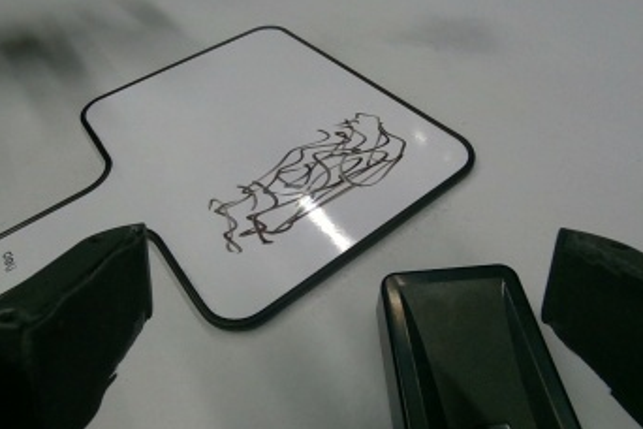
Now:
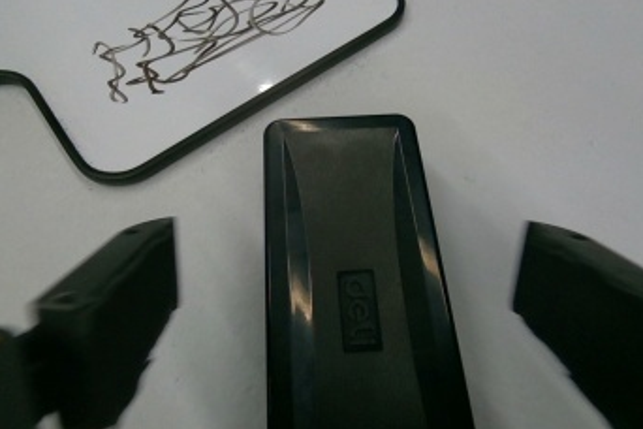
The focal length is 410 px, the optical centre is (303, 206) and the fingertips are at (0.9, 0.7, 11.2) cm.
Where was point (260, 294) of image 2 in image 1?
out of view
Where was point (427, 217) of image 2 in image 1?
[549, 364]
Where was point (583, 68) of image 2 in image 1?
out of view
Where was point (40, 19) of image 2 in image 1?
[163, 180]
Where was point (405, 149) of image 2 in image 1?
[513, 298]
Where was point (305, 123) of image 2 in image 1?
[418, 276]
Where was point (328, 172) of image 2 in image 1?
[446, 323]
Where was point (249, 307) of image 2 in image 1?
out of view
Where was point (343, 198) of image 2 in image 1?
[465, 349]
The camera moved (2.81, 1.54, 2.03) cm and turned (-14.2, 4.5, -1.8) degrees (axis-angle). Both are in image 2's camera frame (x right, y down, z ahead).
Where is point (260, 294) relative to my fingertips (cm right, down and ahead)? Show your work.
In image 1: out of view, so can't triangulate
Depth by eye ≈ 13.5 cm
Right of the camera = (x - centre x) · depth / focal length = (260 - 303) · 13.5 / 410 = -1.4 cm
Down from the camera = (y - centre y) · depth / focal length = (294 - 206) · 13.5 / 410 = 2.9 cm
From the fingertips = (right, down, depth) - fingertips = (-1.4, 2.9, 13.5) - (0.9, 0.7, 11.2) = (-2.3, 2.2, 2.3) cm
Would closing now pinch that exact spot? no
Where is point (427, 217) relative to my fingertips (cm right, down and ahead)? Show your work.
In image 1: (549, 364)
Lens distortion: small
Without the rotation = (549, 364) rotated by (14.2, -4.5, 1.8) degrees = (491, 258)
Disparity in x = 491 - 427 = 64 px
Pixels from centre = 491 - 303 = 188 px
Depth = (focal length · move right - pixels from centre · move ahead) / disparity = (410 · 2.81 - 188 · 2.03) / 64 = (1152.1 - 381.64) / 64 = 770.46 / 64 = 12.0 cm
Right of the camera = (x - centre x) · depth / focal length = (427 - 303) · 12.0 / 410 = 3.6 cm
Down from the camera = (y - centre y) · depth / focal length = (217 - 206) · 12.0 / 410 = 0.3 cm
From the fingertips = (right, down, depth) - fingertips = (3.6, 0.3, 12.0) - (0.9, 0.7, 11.2) = (2.7, -0.4, 0.8) cm
Would closing now pinch that exact spot? maybe
